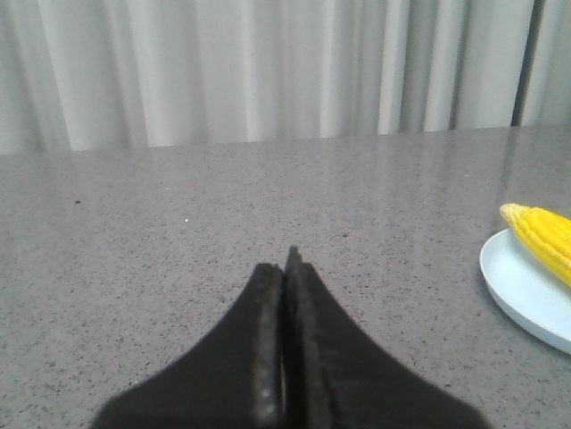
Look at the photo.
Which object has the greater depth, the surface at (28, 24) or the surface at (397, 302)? the surface at (28, 24)
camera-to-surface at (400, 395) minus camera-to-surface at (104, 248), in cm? approximately -41.3 cm
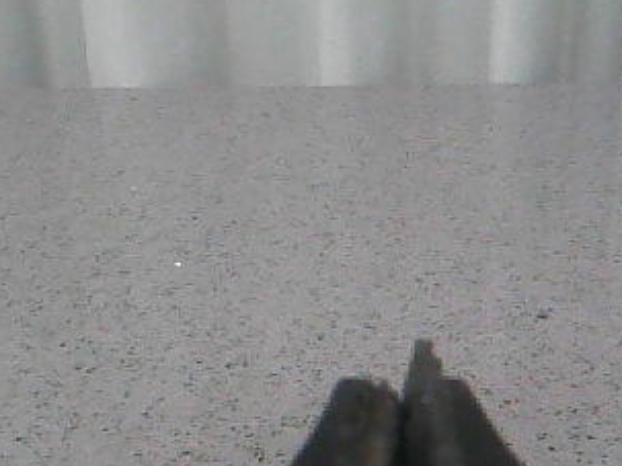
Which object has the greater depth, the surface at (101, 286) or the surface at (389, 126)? the surface at (389, 126)
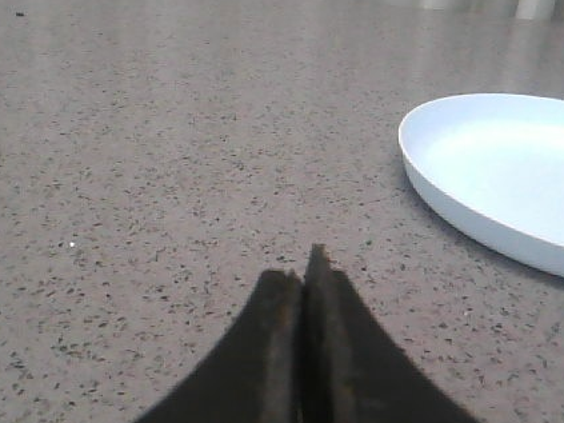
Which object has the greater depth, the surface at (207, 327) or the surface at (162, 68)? the surface at (162, 68)
